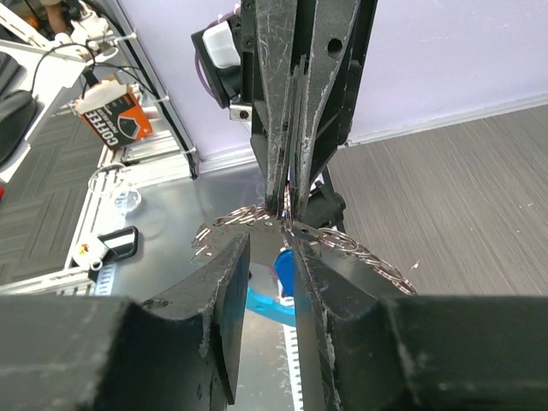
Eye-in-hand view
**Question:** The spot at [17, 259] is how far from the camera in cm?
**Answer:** 185.9 cm

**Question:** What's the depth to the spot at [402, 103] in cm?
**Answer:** 79.2 cm

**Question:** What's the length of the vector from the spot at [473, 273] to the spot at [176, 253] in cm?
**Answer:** 54.6 cm

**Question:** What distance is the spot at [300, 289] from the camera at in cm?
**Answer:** 10.1 cm

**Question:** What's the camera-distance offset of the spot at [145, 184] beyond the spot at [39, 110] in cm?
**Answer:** 42.9 cm

